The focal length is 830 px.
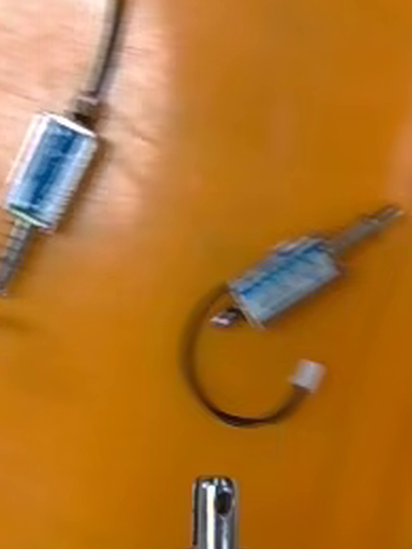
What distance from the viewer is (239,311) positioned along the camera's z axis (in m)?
0.24

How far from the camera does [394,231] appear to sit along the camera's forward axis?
24.3cm

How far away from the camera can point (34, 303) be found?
24.8 cm

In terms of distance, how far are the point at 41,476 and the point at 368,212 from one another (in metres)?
0.13

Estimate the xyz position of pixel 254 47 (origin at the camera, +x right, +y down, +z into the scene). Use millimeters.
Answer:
(14, -64, 241)

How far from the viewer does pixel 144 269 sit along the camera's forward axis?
0.809ft

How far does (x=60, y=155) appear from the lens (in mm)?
230

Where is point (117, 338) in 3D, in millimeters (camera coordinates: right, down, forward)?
(-27, 20, 249)

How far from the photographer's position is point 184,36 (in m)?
0.24

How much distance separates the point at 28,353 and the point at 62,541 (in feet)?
0.20

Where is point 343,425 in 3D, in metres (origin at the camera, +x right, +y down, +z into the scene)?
(0.042, 0.046, 0.250)

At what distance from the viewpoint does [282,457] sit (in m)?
0.25

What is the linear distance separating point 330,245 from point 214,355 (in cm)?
4.8

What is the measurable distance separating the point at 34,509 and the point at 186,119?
0.13 meters

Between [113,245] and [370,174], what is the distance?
0.256 ft

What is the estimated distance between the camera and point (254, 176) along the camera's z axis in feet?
0.80

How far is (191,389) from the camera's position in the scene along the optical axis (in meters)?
0.25

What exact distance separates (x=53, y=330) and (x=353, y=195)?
9.7 cm
